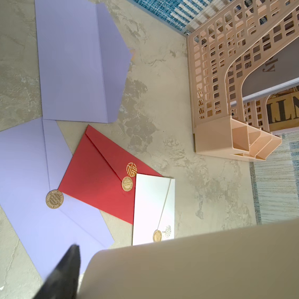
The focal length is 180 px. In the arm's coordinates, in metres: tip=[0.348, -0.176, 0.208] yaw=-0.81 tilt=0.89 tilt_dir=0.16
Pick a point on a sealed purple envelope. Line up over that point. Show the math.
Sealed purple envelope: at (21, 169)
Spot straight below the gripper: (47, 218)
Error right in the image ≈ -0.037 m
Error up in the image ≈ 0.060 m
Image right, in the arm's axes = (cos(yaw), sin(yaw)) = (cos(-0.81), sin(-0.81)) = (0.689, -0.724)
Image up, in the arm's axes = (-sin(yaw), cos(yaw)) = (0.724, 0.689)
Move = error right · image right + error up · image up = -0.037 · (0.689, -0.724) + 0.060 · (0.724, 0.689) = (0.018, 0.068) m
Target = tip + move = (0.348, -0.176) + (0.018, 0.068) = (0.366, -0.108) m
Distance to move = √(0.018² + 0.068²) = 0.070 m
Lined up before the move (within 0.02 m)? 0.070 ≥ 0.02, so no
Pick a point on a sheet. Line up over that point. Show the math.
Sheet: at (153, 206)
Spot straight below the gripper: (47, 218)
Error right in the image ≈ 0.197 m
Error up in the image ≈ 0.010 m
Image right, in the arm's axes = (cos(yaw), sin(yaw)) = (cos(-0.81), sin(-0.81)) = (0.689, -0.724)
Image up, in the arm's axes = (-sin(yaw), cos(yaw)) = (0.724, 0.689)
Move = error right · image right + error up · image up = 0.197 · (0.689, -0.724) + 0.010 · (0.724, 0.689) = (0.143, -0.136) m
Target = tip + move = (0.348, -0.176) + (0.143, -0.136) = (0.491, -0.312) m
Distance to move = √(0.143² + (-0.136)²) = 0.197 m
Lined up before the move (within 0.02 m)? 0.197 ≥ 0.02, so no
